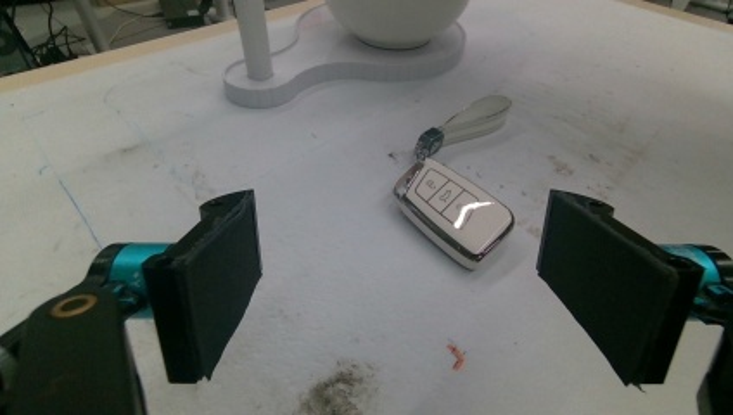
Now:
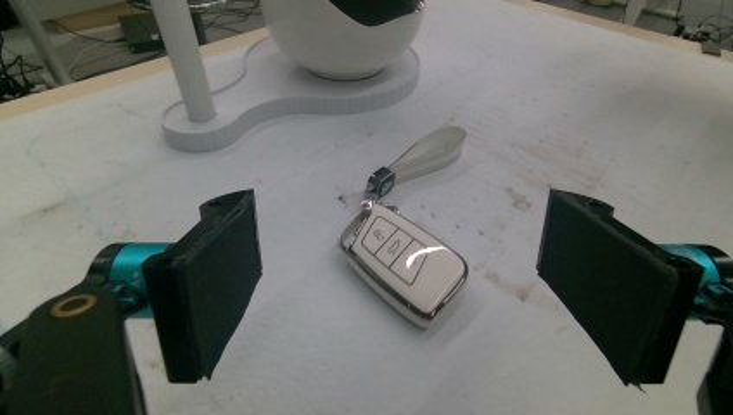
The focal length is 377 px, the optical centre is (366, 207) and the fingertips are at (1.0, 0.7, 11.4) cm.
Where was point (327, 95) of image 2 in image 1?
[376, 63]
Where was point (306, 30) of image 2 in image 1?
out of view
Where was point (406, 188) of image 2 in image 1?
[452, 149]
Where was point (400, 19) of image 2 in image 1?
out of view
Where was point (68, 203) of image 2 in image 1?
[143, 145]
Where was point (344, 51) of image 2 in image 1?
[397, 19]
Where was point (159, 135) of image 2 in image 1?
[221, 91]
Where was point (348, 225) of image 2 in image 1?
[401, 176]
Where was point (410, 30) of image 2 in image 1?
[457, 5]
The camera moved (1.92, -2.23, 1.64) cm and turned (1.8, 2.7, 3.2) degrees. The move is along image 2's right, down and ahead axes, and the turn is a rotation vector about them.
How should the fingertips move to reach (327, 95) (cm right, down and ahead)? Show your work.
Match in image 1: (376, 63)
Lens distortion: small
Without the rotation = (376, 63) rotated by (-1.8, -2.7, -3.2) degrees = (351, 77)
Shift in x = 351 - 327 = 24 px
Pixels from centre = 351 - 366 = -15 px
Depth = (focal length * move right - pixels from centre * move ahead) / shift = (377 * 1.92 - (-15) * 1.64) / 24 = (723.84 - (-24.6)) / 24 = 748.44 / 24 = 31.2 cm
Right of the camera = (x - centre x) * depth / focal length = (327 - 366) * 31.2 / 377 = -3.2 cm
Down from the camera = (y - centre y) * depth / focal length = (95 - 207) * 31.2 / 377 = -9.3 cm
From the fingertips = (right, down, depth) - fingertips = (-3.2, -9.3, 31.2) - (1.0, 0.7, 11.4) = (-4.2, -10.0, 19.8) cm
Would closing now pinch that exact spot? no
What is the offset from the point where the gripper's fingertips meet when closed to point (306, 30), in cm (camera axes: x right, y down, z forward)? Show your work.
Match in image 1: out of view, so can't triangulate
Depth: about 27.9 cm
Right of the camera = (x - centre x) * depth / focal length = (306 - 366) * 27.9 / 377 = -4.4 cm
Down from the camera = (y - centre y) * depth / focal length = (30 - 207) * 27.9 / 377 = -13.1 cm
From the fingertips = (right, down, depth) - fingertips = (-4.4, -13.1, 27.9) - (1.0, 0.7, 11.4) = (-5.4, -13.8, 16.5) cm
Would closing now pinch that exact spot? no
